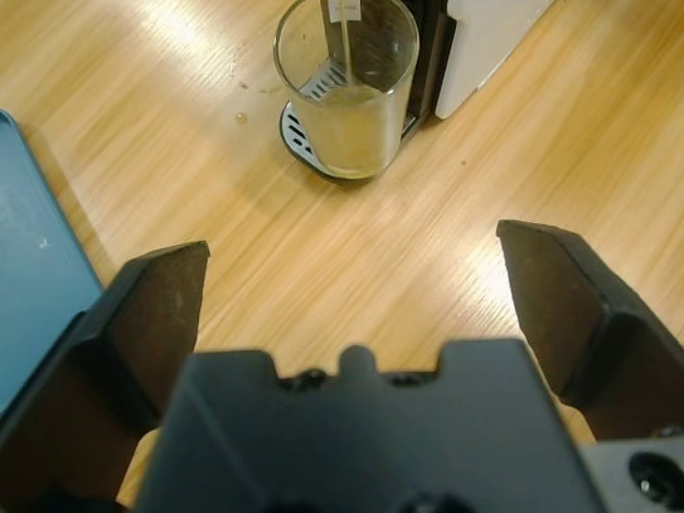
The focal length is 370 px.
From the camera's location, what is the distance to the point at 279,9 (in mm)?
331

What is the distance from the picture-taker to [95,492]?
7.2cm

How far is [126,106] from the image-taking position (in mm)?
319

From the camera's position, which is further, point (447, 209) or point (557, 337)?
point (447, 209)

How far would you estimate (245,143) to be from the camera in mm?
302

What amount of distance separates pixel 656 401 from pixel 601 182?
259 millimetres

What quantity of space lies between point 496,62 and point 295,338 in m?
0.260

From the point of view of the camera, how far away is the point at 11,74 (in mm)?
336

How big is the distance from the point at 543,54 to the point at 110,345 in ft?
1.169

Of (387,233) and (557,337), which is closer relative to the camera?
(557,337)

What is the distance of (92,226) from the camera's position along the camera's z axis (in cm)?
29.5

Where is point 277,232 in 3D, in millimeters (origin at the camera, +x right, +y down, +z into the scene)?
(-48, -18, 282)

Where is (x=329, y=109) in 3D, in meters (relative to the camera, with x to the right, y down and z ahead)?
(-0.006, -0.073, 0.187)

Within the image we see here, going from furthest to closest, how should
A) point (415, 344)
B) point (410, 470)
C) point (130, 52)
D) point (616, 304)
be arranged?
point (130, 52) → point (415, 344) → point (616, 304) → point (410, 470)

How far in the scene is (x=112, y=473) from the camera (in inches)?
3.04

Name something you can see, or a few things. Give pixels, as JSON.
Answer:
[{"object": "clear glass tumbler", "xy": [348, 74]}]

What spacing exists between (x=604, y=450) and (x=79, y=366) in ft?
0.291

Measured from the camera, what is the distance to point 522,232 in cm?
10.7
